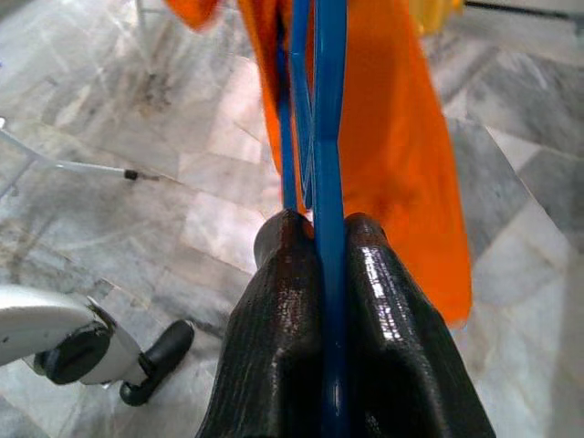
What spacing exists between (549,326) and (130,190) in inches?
40.37

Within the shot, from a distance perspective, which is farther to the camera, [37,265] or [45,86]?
[45,86]

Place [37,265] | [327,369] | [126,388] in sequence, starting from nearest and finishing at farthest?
[327,369], [126,388], [37,265]

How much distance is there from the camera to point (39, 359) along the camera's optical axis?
0.411 m

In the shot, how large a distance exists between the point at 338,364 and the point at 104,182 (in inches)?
43.53

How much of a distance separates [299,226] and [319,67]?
0.037 metres

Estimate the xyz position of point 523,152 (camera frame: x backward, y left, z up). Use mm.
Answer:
(-887, -559, 150)

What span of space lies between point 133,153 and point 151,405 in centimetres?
66.4

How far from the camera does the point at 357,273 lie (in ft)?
0.230

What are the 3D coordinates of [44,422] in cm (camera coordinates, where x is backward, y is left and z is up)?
(-78.4, 52.6, -44.0)

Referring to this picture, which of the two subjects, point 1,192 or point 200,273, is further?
point 1,192

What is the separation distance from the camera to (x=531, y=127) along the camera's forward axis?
914 millimetres

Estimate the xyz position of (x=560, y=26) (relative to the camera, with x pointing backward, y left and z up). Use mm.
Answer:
(-1045, -761, 532)

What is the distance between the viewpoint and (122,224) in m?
0.961

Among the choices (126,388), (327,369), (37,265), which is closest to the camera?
(327,369)

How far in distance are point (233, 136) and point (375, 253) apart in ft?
3.279

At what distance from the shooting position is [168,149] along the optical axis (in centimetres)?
104.3

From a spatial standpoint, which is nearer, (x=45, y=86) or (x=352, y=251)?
(x=352, y=251)

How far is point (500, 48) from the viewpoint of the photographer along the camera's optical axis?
1.040 metres

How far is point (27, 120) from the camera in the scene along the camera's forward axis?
1.196 m

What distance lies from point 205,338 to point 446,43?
104.3 cm

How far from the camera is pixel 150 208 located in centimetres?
96.9

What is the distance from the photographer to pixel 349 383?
0.218 feet
